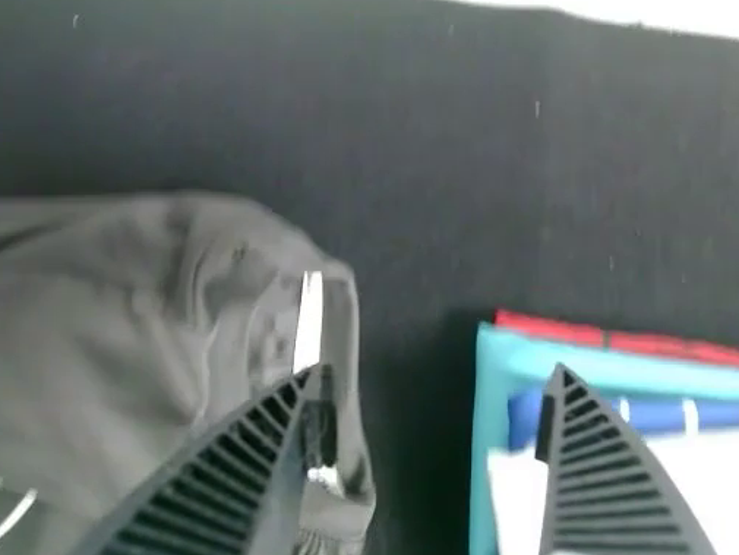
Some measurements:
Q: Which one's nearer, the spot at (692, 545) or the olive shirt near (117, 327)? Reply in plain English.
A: The nearer to the camera, of the spot at (692, 545) and the olive shirt near (117, 327), is the spot at (692, 545).
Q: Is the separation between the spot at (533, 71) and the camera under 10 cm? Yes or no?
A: no
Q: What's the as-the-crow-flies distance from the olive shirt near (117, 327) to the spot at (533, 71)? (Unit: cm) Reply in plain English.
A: Taking depth into account, the olive shirt near (117, 327) and the spot at (533, 71) are 21.5 cm apart.
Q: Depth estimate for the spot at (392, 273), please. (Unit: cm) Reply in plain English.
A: In this image, the depth of the spot at (392, 273) is roughly 28.6 cm.
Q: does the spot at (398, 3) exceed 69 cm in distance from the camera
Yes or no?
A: no
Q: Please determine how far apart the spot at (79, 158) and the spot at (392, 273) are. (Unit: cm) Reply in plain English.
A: The Euclidean distance from the spot at (79, 158) to the spot at (392, 273) measures 14.6 cm.
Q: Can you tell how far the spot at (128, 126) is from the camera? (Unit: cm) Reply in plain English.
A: The z-distance from the camera to the spot at (128, 126) is 29.5 cm.
